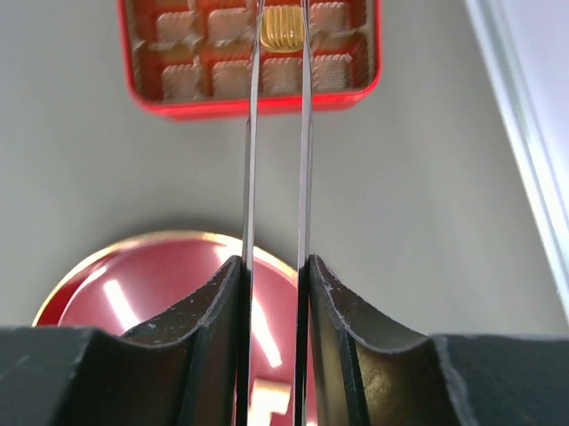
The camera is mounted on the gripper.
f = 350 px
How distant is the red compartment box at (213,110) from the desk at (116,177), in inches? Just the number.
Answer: 4.7
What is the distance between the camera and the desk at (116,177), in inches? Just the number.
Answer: 12.3
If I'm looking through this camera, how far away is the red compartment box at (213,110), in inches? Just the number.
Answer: 10.3
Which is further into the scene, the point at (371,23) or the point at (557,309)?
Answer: point at (557,309)
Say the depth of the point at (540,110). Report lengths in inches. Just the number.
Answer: 12.2
